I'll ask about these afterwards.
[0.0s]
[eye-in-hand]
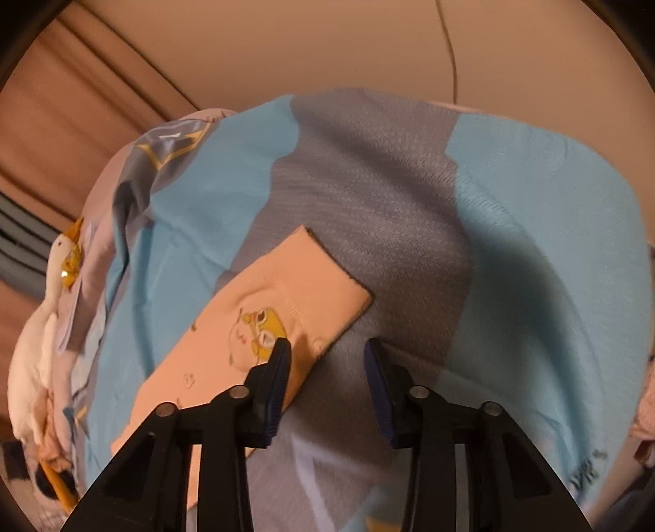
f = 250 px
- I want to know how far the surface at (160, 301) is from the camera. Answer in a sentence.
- From the lens, the surface at (160, 301) is about 21.7 cm away.
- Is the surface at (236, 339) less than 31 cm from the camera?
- yes
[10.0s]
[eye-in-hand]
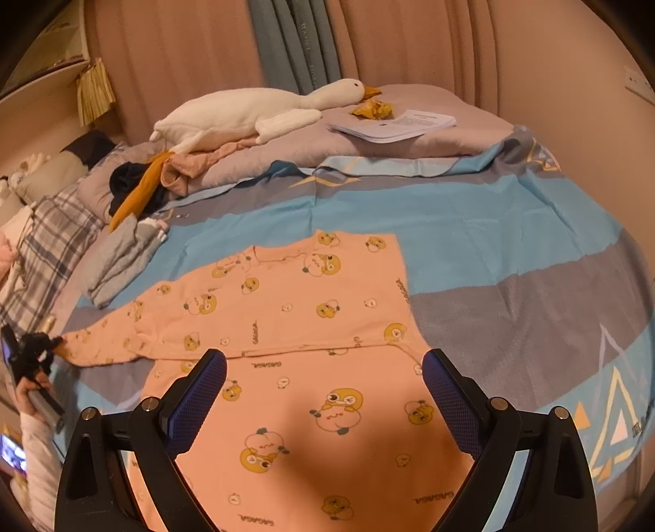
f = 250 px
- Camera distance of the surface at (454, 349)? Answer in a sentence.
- The range from the camera to the surface at (454, 349) is 22.0 cm.
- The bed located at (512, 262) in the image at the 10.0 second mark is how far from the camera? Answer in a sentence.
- Seen from the camera, the bed located at (512, 262) in the image at the 10.0 second mark lies at a depth of 27.1 cm.
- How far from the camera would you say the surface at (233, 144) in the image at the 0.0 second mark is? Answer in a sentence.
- The camera depth at the surface at (233, 144) in the image at the 0.0 second mark is 25.7 cm.
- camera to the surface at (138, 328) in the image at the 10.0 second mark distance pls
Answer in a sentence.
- The distance between the lens and the surface at (138, 328) in the image at the 10.0 second mark is 30.9 cm.
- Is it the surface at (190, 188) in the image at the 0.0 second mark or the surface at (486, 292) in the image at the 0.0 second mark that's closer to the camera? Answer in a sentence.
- Between the surface at (190, 188) in the image at the 0.0 second mark and the surface at (486, 292) in the image at the 0.0 second mark, the one closer to the camera is the surface at (486, 292) in the image at the 0.0 second mark.
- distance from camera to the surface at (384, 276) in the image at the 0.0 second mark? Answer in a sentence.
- The surface at (384, 276) in the image at the 0.0 second mark appears at a camera distance of 12.3 cm.
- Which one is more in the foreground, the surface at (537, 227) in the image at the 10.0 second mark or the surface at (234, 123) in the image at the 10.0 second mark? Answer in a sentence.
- Between the surface at (537, 227) in the image at the 10.0 second mark and the surface at (234, 123) in the image at the 10.0 second mark, the one that comes first in depth is the surface at (537, 227) in the image at the 10.0 second mark.
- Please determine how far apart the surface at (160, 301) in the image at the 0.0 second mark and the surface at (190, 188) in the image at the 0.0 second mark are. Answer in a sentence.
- The distance separating the surface at (160, 301) in the image at the 0.0 second mark and the surface at (190, 188) in the image at the 0.0 second mark is roughly 14.2 cm.
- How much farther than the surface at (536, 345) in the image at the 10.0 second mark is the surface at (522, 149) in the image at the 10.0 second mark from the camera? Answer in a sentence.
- Along the depth axis, the surface at (522, 149) in the image at the 10.0 second mark lies beyond the surface at (536, 345) in the image at the 10.0 second mark by 20.2 cm.
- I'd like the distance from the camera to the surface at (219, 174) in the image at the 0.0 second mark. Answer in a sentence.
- The z-distance from the camera to the surface at (219, 174) in the image at the 0.0 second mark is 24.2 cm.
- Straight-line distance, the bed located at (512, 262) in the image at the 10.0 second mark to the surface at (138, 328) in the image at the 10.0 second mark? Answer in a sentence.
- Measured point to point, the bed located at (512, 262) in the image at the 10.0 second mark and the surface at (138, 328) in the image at the 10.0 second mark are 54.9 cm apart.
